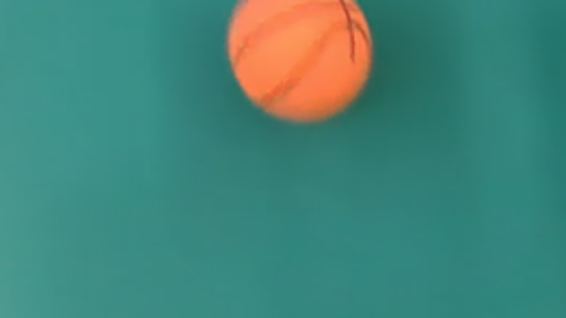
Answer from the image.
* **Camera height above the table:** 17.8 inches
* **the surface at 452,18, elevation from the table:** 0.0 inches
